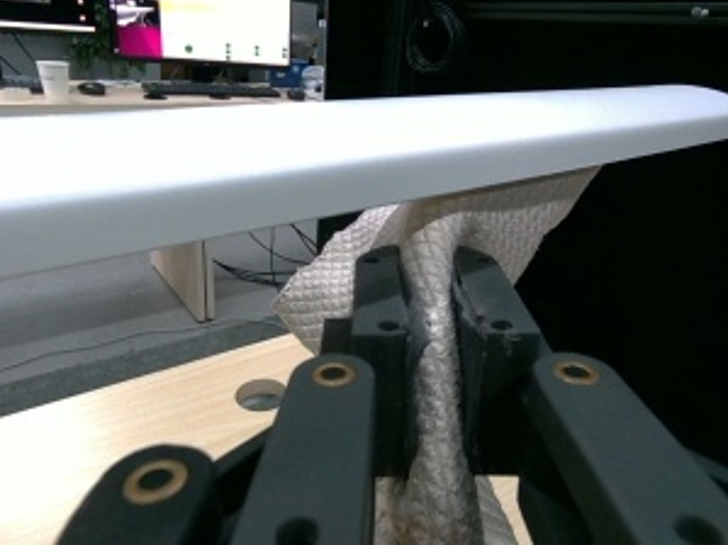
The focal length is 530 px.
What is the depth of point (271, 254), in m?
2.343
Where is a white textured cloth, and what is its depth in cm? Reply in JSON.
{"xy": [495, 220], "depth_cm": 11.7}
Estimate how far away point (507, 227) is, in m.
0.122
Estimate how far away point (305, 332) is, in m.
0.128
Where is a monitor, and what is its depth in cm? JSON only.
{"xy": [198, 13], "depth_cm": 176.8}
